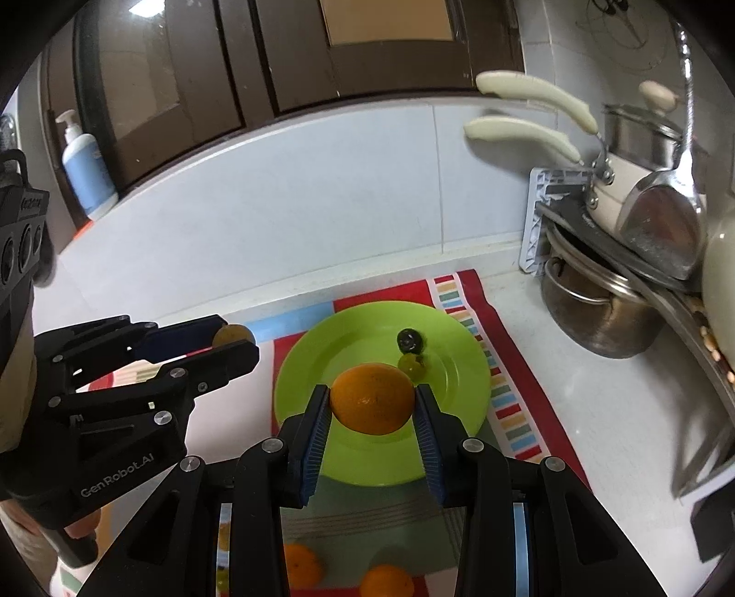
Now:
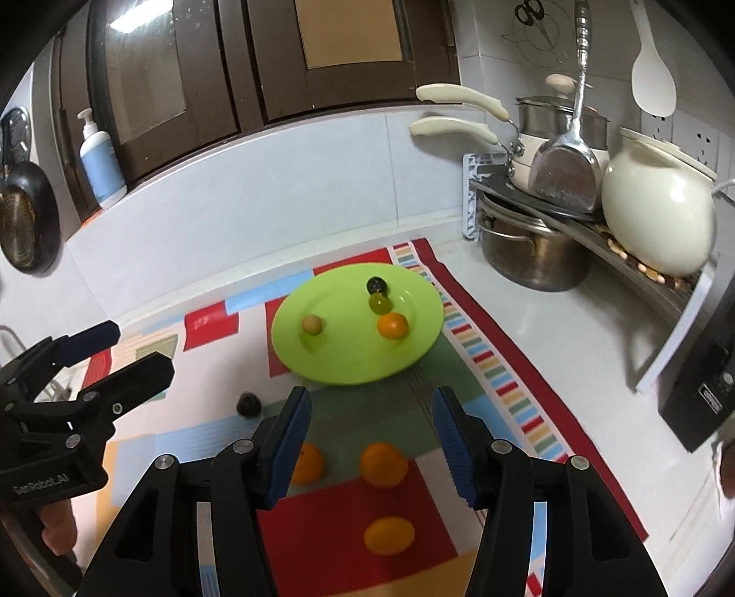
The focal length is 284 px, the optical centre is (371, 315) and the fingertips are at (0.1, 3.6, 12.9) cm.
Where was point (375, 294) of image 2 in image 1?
[408, 354]
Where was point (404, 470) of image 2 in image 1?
[410, 593]
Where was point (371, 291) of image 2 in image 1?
[403, 349]
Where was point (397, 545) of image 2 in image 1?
out of view
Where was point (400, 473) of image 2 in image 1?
[405, 595]
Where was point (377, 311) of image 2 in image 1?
[408, 375]
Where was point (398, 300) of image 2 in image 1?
[435, 360]
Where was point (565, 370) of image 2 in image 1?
[611, 463]
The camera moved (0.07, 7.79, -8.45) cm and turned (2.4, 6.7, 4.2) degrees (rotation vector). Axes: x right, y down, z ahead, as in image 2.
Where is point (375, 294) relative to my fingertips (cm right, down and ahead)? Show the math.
Match in image 1: (408, 354)
Lens distortion: small
Without the rotation = (408, 354) rotated by (-2.4, -6.7, -4.2) degrees = (378, 364)
Parallax in y = 364 - 294 = 70 px
Pixels from centre = 364 - 315 = 49 px
Depth = (focal length * move down - pixels from centre * move ahead) / parallax = (284 * 7.79 - 49 * (-8.45)) / 70 = (2212.36 - (-414.05)) / 70 = 2626.41 / 70 = 37.5 cm
Right of the camera = (x - centre x) * depth / focal length = (375 - 371) * 37.5 / 284 = 0.5 cm
Down from the camera = (y - centre y) * depth / focal length = (294 - 315) * 37.5 / 284 = -2.8 cm
Offset = (right, down, depth) - fingertips = (0.5, -2.8, 37.5) - (0.1, 3.6, 12.9) = (0.4, -6.4, 24.6) cm
Between the fingers? no
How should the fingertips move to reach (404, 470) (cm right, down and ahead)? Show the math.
Match in image 1: (410, 593)
Lens distortion: too large to triangulate
Depth by eye: about 20.1 cm
Right of the camera: about 2.6 cm
Down from the camera: about 12.4 cm
Offset = (right, down, depth) - fingertips = (2.6, 12.4, 20.1) - (0.1, 3.6, 12.9) = (2.5, 8.8, 7.2) cm
Between the fingers? no
